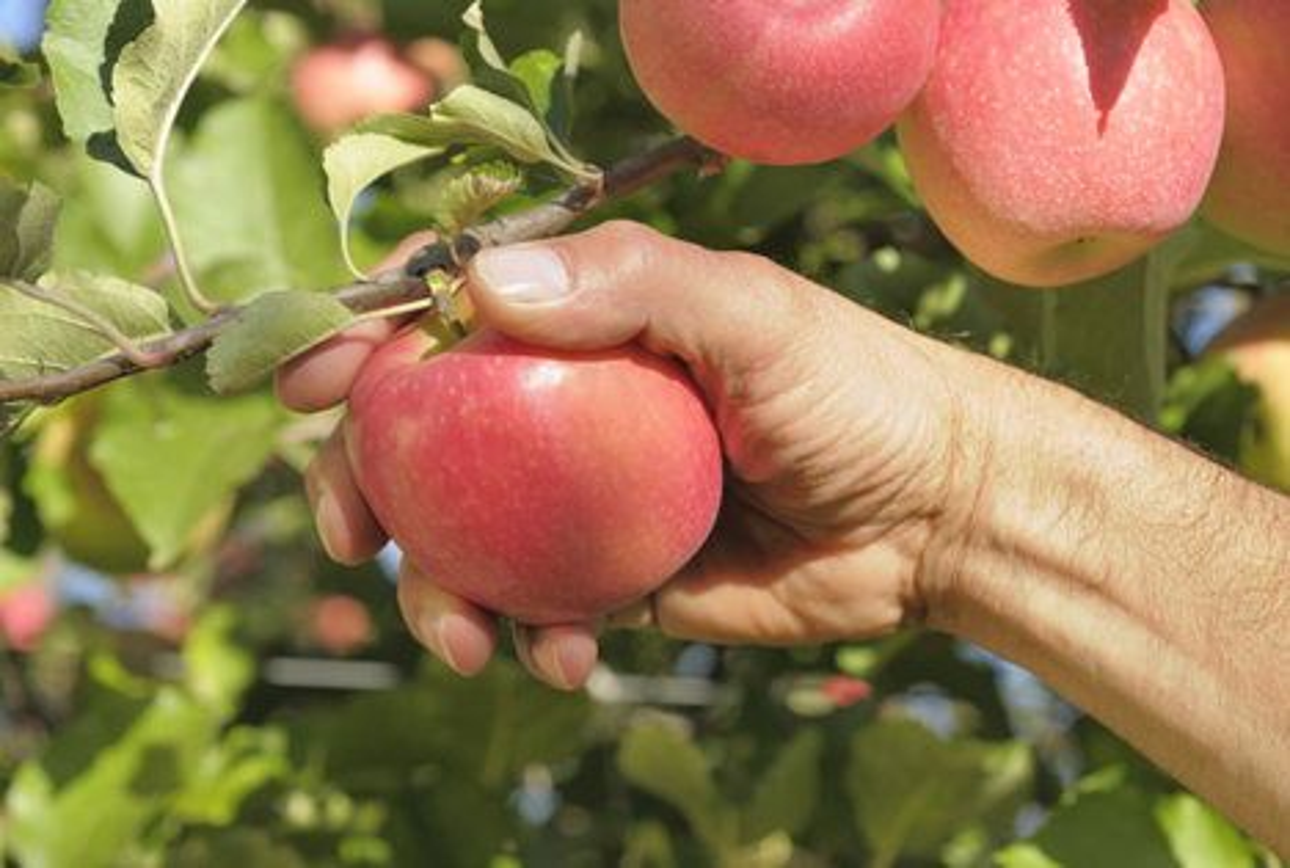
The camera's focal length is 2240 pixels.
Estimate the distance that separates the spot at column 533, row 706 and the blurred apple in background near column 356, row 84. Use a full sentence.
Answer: The segment joining the spot at column 533, row 706 and the blurred apple in background near column 356, row 84 has a length of 31.1 centimeters.
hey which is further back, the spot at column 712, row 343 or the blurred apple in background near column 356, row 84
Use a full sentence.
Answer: Comparing the spot at column 712, row 343 with the blurred apple in background near column 356, row 84, the object at greater depth is the blurred apple in background near column 356, row 84.
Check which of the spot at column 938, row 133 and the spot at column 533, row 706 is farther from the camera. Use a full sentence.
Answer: In this photo, of the spot at column 938, row 133 and the spot at column 533, row 706, the more distant one is the spot at column 533, row 706.
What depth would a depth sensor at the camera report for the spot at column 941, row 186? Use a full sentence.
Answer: The spot at column 941, row 186 has a depth from the camera of 62.3 centimeters.
